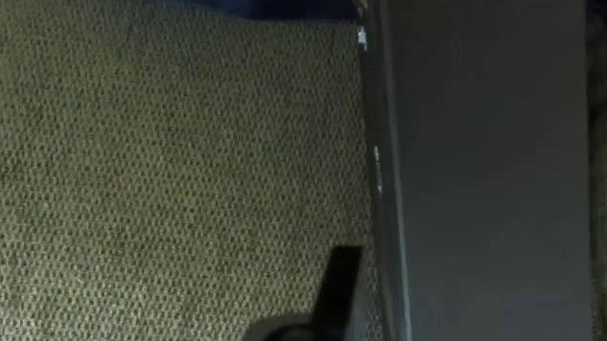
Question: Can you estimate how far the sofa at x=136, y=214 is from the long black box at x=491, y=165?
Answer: 17 cm

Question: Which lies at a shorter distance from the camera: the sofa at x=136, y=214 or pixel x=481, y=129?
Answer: pixel x=481, y=129

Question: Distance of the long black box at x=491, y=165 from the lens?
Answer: 22 cm

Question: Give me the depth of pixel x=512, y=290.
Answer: 23 cm

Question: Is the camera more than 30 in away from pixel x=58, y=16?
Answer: no

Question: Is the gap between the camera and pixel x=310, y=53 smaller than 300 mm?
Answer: no

